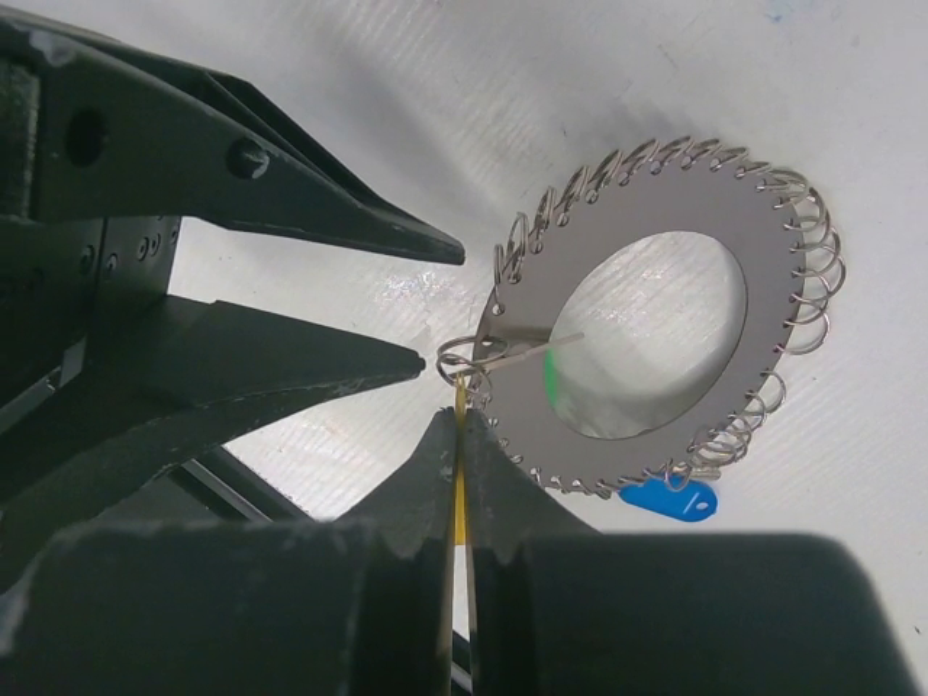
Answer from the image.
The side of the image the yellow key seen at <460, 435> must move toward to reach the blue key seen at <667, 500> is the right.
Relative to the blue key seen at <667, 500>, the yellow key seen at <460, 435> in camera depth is closer.
